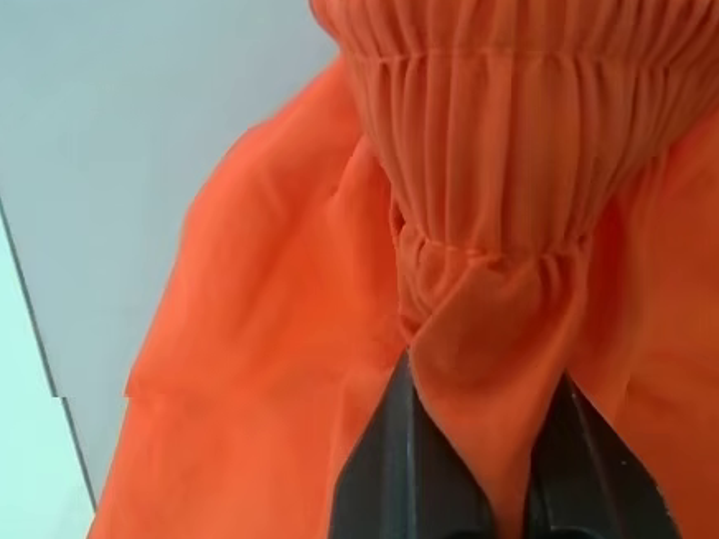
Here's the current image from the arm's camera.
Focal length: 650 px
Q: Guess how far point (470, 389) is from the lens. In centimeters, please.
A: I'd say 6.6 cm.
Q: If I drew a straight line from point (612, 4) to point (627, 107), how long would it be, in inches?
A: The distance is about 0.4 in.
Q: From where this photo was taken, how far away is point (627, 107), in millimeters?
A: The camera is 62 mm from point (627, 107).
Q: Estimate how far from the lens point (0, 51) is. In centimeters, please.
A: Close to 27.5 cm.
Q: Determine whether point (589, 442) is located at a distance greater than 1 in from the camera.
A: yes
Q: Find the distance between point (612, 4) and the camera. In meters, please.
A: The depth is 0.057 m.
